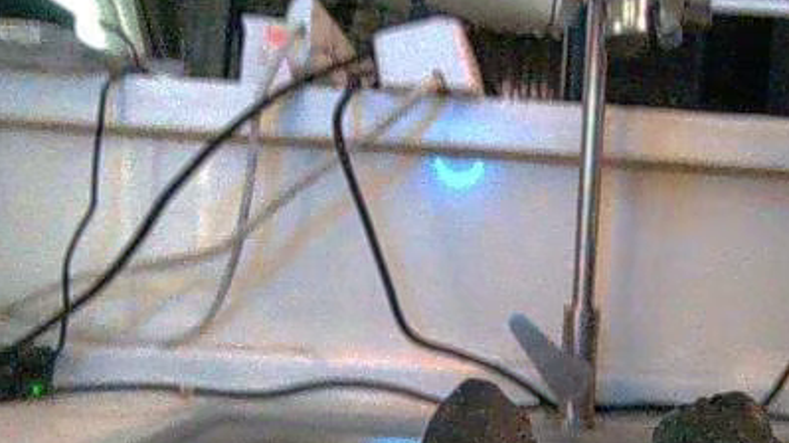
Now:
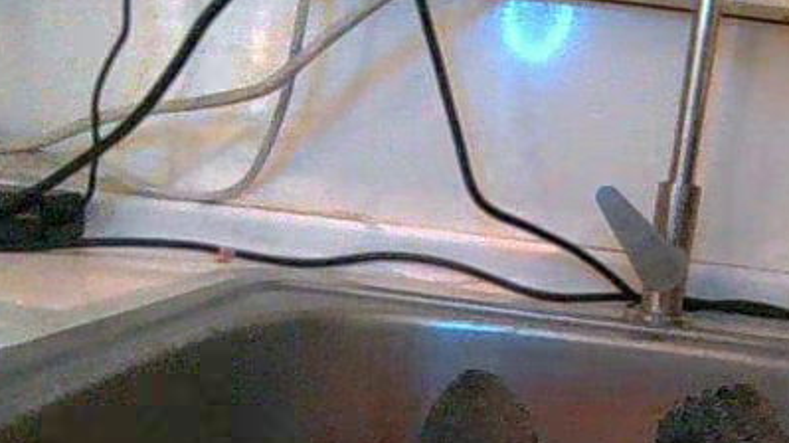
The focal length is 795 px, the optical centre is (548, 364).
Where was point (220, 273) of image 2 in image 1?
[183, 410]
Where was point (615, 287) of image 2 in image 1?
[534, 399]
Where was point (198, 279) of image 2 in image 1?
[164, 417]
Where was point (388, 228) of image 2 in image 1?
[331, 360]
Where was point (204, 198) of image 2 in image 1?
[164, 345]
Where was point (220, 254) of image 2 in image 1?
[181, 392]
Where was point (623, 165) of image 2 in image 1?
[533, 293]
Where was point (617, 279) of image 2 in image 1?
[535, 392]
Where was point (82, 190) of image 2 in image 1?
[53, 344]
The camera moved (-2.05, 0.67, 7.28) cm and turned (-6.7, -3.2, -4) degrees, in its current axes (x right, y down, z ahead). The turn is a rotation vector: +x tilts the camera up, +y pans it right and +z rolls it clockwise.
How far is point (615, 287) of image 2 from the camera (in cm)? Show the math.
Match in image 1: (534, 399)
Lens distortion: small
With the camera's turn undone = (534, 399) rotated by (6.7, 3.2, 4) degrees = (579, 306)
Disparity in x = 579 - 615 = -36 px
Pixels from centre = 579 - 548 = 31 px
Depth = (focal length · move right - pixels from centre · move ahead) / disparity = (795 · (-2.05) - 31 · 7.28) / (-36) = (-1629.75 - 225.68) / (-36) = -1855.43 / (-36) = 51.5 cm
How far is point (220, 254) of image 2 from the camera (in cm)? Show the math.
Match in image 1: (181, 392)
Lens distortion: small
With the camera's turn undone = (181, 392) rotated by (6.7, 3.2, 4) degrees = (234, 276)
Disparity in y = 276 - 254 = 22 px
Pixels from centre = 276 - 364 = -88 px
Depth = (focal length · move down - pixels from centre · move ahead) / disparity = (795 · 0.67 - (-88) · 7.28) / 22 = (532.65 - (-640.64)) / 22 = 1173.29 / 22 = 53.3 cm
